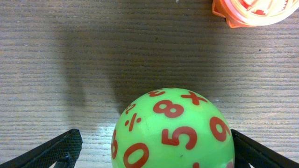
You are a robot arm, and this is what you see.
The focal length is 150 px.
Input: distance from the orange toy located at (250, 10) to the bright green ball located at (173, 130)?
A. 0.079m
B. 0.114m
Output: A
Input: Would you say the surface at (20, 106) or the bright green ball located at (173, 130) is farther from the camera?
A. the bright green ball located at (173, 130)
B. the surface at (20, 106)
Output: B
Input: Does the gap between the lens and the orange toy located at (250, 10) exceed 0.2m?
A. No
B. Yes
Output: A
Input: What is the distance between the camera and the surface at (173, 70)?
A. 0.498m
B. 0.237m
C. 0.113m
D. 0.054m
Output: C
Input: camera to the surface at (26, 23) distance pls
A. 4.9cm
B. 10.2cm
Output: B
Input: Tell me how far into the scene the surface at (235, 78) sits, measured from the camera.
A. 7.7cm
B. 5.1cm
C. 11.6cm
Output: C
